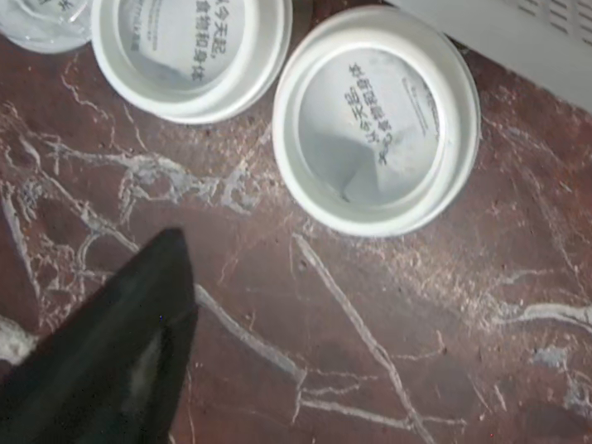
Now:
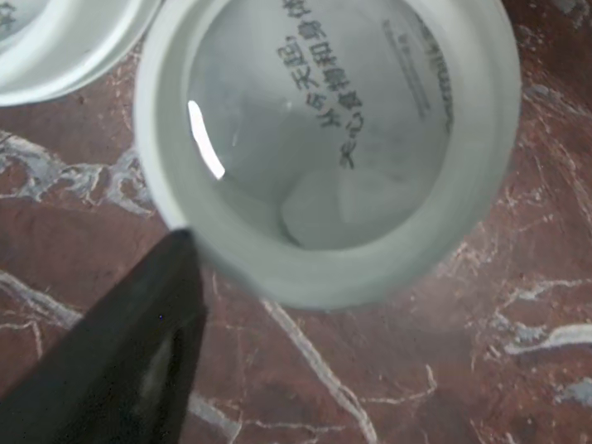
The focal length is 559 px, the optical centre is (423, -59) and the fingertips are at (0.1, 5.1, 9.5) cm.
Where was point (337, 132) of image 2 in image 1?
[377, 144]
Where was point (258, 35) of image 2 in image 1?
[335, 86]
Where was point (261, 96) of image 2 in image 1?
[335, 122]
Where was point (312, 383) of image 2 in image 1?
[356, 342]
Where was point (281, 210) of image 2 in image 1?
[344, 191]
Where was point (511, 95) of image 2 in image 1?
[474, 124]
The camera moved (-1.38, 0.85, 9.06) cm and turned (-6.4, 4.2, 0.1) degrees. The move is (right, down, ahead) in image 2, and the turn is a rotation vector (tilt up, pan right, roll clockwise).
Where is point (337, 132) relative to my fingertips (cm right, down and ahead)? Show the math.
Match in image 1: (377, 144)
Lens distortion: small, but non-square pixels can throw off triangulation
Depth by eye ≈ 11.6 cm
Right of the camera ≈ -1.8 cm
Down from the camera ≈ 3.7 cm
From the fingertips = (right, down, depth) − fingertips = (-1.8, 3.7, 11.6) − (0.1, 5.1, 9.5) = (-1.9, -1.4, 2.1) cm
Between the fingers? no
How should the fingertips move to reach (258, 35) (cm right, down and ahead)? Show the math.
Match in image 1: (335, 86)
Lens distortion: small
With the camera's turn undone = (335, 86) rotated by (6.4, -4.2, -0.1) degrees = (295, 23)
Disparity in x = 295 − 258 = 37 px
Pixels from centre = 295 − 423 = -128 px
Depth = (focal length × move right − pixels from centre × move ahead) ÷ disparity = (559 × (-1.38) − (-128) × 9.06) ÷ 37 = (-771.42 − (-1159.68)) ÷ 37 = 388.26 ÷ 37 = 10.5 cm
Right of the camera ≈ -3.1 cm
Down from the camera ≈ 1.6 cm
From the fingertips = (right, down, depth) − fingertips = (-3.1, 1.6, 10.5) − (0.1, 5.1, 9.5) = (-3.2, -3.5, 1.0) cm
Between the fingers? no
